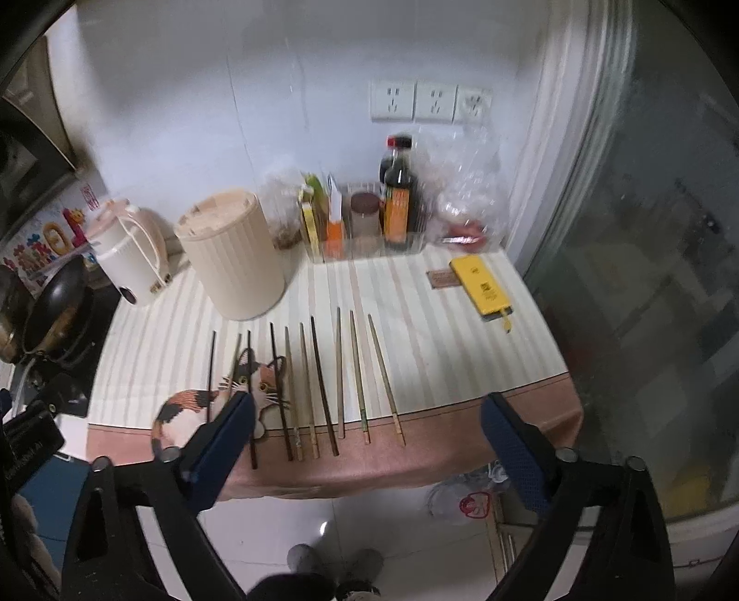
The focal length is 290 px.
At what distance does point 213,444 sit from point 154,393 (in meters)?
0.479

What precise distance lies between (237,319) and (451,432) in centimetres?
41.1

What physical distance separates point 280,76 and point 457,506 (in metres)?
1.166

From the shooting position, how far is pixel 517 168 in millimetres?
514

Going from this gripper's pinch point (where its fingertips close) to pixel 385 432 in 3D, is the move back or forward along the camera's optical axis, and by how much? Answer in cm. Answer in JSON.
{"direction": "forward", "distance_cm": 25.0}

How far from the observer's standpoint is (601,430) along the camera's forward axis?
46.0cm

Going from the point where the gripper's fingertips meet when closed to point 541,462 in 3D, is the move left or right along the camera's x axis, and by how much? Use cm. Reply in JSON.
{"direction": "right", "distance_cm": 4.9}

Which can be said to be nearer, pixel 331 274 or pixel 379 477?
pixel 379 477

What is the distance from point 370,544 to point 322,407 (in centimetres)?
83.9

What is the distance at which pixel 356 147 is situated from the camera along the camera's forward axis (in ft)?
1.724

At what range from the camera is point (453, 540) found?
0.803 meters

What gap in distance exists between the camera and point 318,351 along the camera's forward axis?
457 millimetres

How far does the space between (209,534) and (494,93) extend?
1705 mm

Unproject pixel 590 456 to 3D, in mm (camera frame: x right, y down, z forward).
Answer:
(558, 361, 489)

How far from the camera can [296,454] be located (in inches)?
14.09

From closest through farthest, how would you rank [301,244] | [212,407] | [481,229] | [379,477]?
[379,477] < [212,407] < [481,229] < [301,244]

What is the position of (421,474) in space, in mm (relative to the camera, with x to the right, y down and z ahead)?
(77, 237, 369)

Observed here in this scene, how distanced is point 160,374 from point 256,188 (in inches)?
17.26

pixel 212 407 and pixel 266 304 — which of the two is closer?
pixel 212 407

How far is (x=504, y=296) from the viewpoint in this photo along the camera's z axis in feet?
1.624

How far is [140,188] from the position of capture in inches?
17.96

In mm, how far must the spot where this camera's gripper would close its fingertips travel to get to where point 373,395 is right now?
295

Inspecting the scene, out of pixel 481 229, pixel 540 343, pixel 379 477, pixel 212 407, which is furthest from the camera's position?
pixel 481 229

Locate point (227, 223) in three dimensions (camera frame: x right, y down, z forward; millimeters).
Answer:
(-197, -125, 348)

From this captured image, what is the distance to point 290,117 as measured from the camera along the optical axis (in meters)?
0.444

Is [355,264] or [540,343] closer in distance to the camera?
[540,343]

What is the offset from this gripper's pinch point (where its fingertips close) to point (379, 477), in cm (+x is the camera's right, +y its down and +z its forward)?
(1.3, 19.0, 21.9)
